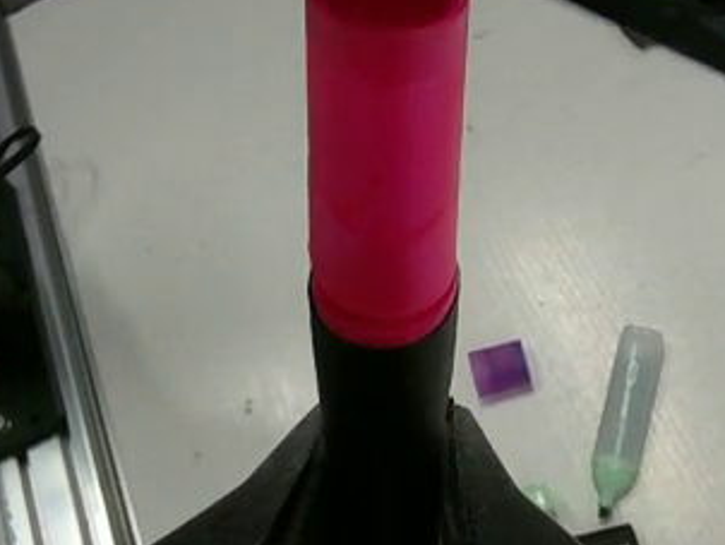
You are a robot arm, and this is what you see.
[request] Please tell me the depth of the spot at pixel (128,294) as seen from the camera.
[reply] About 0.615 meters.
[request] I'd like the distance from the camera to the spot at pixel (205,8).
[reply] Somewhere near 0.701 meters.
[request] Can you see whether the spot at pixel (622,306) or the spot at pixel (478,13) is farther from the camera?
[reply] The spot at pixel (478,13) is more distant.
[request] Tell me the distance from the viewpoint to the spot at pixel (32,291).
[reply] That's 0.624 meters.
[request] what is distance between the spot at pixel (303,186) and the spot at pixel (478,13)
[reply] ~0.164 meters
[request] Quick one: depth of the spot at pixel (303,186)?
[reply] Close to 0.611 meters.
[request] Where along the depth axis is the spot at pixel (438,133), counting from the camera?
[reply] Roughly 0.087 meters from the viewpoint.
